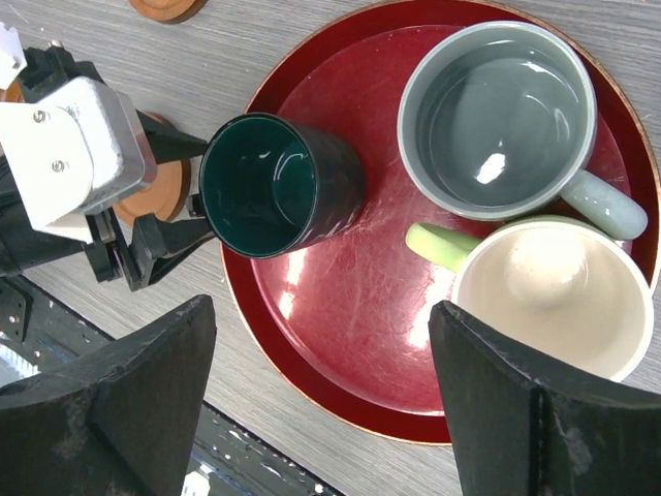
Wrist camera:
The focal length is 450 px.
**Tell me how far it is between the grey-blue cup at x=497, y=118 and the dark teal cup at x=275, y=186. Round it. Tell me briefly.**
Roughly 16 centimetres.

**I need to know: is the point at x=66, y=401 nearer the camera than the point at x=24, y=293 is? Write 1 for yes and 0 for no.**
1

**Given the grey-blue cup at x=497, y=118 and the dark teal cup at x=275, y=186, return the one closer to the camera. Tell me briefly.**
The grey-blue cup, I think.

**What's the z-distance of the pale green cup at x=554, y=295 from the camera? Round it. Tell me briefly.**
Close to 29 centimetres.

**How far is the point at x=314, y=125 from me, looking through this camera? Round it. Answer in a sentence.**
That's 34 centimetres.

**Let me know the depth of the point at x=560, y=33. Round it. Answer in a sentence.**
That's 24 centimetres.

